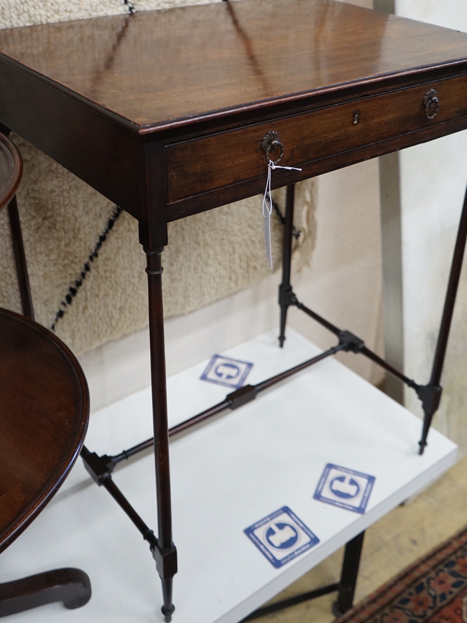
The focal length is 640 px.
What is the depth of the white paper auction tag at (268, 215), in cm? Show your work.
Endpoints: (301, 168), (271, 268)
Physical size ≈ 12.7 cm
Size in the image = √((301 − 271)² + (268 − 168)²) = 104 px
Depth = focal length × physical size / size in the image = 640 × 12.7 / 104 = 78.2 cm
